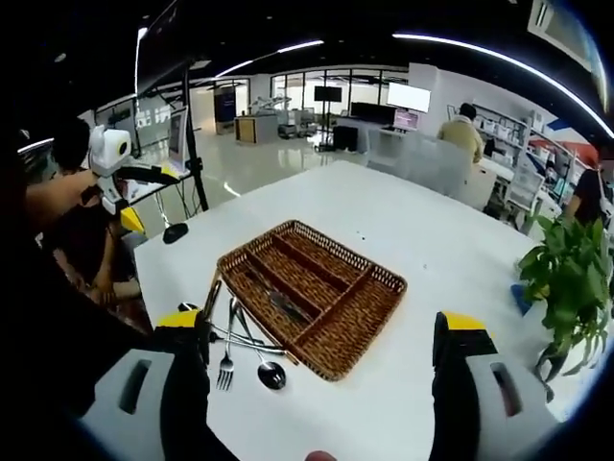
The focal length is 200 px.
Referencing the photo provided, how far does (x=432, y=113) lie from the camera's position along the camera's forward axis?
385.9 centimetres

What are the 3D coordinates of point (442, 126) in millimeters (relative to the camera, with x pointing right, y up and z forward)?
(1339, 1054, 1707)

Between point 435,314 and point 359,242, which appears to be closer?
point 435,314

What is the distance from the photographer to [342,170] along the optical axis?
1.072 meters

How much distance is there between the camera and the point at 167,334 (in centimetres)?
6.3

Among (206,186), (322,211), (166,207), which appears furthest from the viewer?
(206,186)

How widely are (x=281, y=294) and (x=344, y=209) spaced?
42.6 cm

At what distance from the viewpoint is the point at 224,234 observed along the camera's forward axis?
22.89 inches

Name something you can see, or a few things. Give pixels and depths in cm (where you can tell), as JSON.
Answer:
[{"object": "tray", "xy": [368, 274], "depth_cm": 43.6}, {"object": "plant", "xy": [566, 268]}]

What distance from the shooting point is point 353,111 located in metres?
4.527

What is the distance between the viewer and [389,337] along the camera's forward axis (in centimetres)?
33.6

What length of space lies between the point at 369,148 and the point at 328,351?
1972 millimetres

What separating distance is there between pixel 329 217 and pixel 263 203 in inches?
10.28

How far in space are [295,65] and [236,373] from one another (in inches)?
280.98

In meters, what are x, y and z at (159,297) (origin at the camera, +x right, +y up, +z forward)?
(-0.383, -0.177, 0.354)

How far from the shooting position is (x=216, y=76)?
475.0cm

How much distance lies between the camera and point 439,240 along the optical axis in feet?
2.061

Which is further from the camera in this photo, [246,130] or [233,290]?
[246,130]
